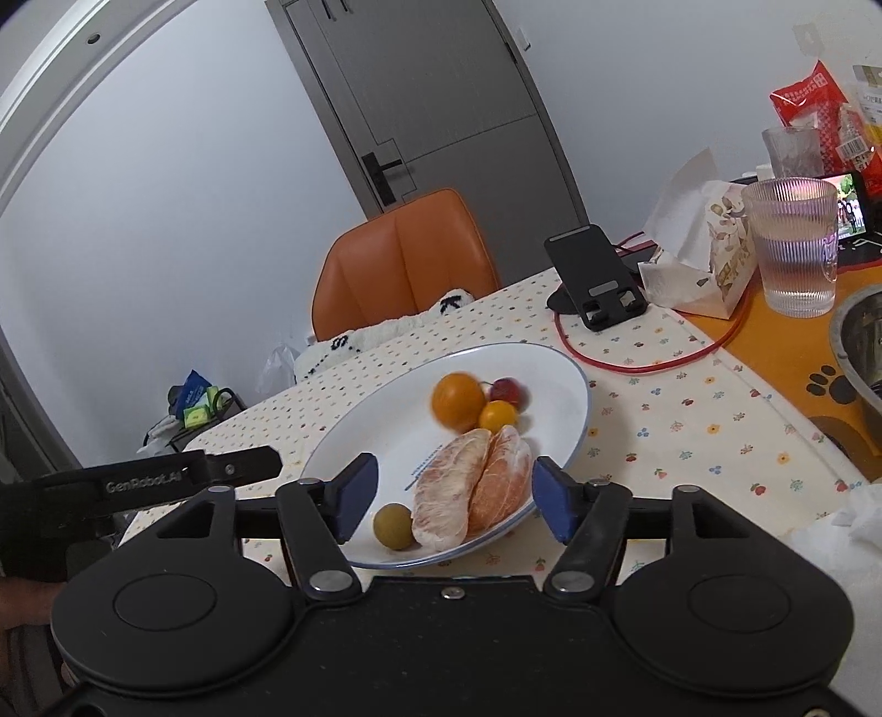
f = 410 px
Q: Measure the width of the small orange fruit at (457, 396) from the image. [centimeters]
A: 3.8
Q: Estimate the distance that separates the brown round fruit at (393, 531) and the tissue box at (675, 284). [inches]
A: 11.3
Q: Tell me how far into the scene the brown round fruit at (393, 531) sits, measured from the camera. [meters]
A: 0.214
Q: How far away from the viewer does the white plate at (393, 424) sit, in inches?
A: 13.1
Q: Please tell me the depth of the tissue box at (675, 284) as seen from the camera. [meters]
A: 0.306
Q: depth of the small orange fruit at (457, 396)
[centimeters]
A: 28.8
